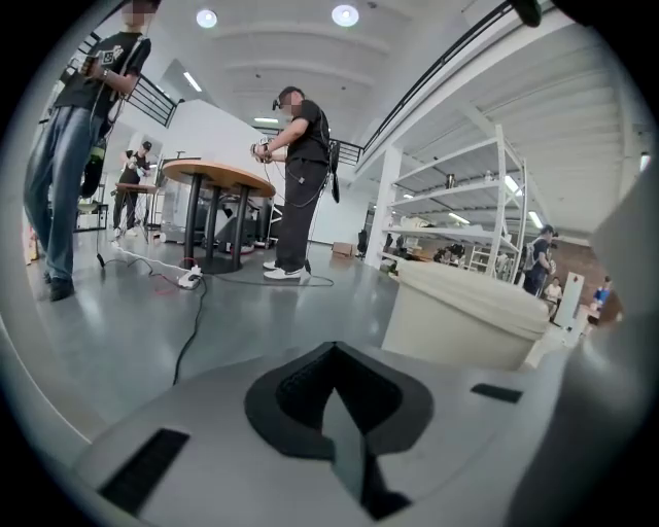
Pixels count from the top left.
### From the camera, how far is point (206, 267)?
roughly 1.09 metres

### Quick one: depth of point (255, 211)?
roughly 2.00 metres

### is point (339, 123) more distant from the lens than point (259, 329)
yes

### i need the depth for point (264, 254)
roughly 2.09 metres

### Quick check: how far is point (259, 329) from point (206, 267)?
roughly 0.93 metres

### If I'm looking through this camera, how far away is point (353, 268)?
roughly 2.38 metres

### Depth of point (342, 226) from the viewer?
roughly 5.98 metres

